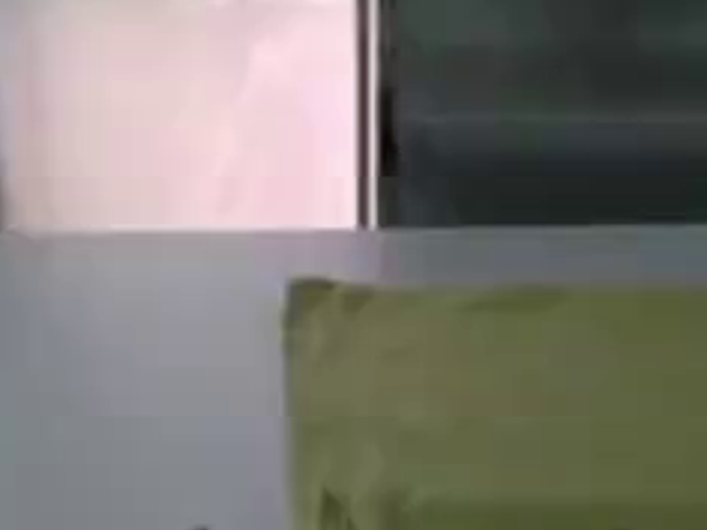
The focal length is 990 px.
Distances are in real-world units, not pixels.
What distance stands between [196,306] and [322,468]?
15.7cm

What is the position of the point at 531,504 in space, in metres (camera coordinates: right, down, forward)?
(0.059, 0.079, 0.323)

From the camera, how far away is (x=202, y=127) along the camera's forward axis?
168.6 centimetres

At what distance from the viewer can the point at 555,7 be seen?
1407mm

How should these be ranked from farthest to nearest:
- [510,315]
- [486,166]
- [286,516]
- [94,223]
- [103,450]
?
1. [94,223]
2. [486,166]
3. [510,315]
4. [103,450]
5. [286,516]

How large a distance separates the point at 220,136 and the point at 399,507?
142.0 centimetres

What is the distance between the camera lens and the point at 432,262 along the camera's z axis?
0.528m

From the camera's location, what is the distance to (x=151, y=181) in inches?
67.74

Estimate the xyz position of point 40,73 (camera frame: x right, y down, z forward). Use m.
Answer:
(-0.522, -0.318, 1.660)

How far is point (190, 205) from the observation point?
173.1cm

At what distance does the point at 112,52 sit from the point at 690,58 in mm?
907

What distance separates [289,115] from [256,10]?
177 mm

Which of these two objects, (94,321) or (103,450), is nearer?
(103,450)

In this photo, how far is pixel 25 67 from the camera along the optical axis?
5.435 feet

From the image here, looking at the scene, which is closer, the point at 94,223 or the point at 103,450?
the point at 103,450

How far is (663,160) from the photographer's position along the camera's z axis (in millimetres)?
1450

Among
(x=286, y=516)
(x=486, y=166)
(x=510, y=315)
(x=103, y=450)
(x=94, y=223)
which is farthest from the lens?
(x=94, y=223)

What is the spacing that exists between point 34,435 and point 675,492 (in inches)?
9.14

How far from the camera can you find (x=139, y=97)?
1.671 meters

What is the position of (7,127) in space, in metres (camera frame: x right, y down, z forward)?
(-0.590, -0.233, 1.694)

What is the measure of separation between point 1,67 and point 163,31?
0.922ft

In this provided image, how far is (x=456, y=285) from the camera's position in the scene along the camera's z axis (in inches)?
19.50

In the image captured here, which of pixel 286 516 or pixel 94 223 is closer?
pixel 286 516
